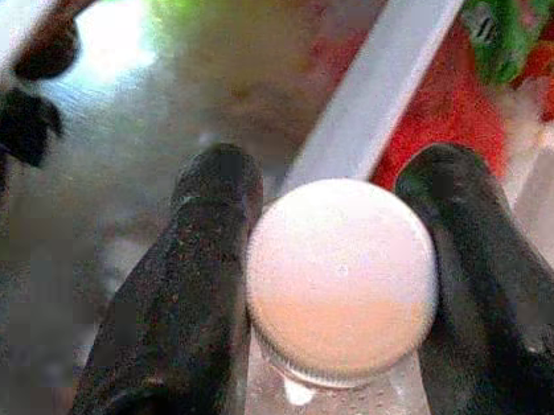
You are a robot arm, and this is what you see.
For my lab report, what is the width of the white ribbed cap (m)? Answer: 0.026 meters.
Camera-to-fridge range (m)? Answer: 0.378 meters.
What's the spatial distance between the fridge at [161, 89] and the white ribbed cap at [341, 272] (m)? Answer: 0.323 meters.
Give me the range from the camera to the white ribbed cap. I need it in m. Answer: 0.074 meters.
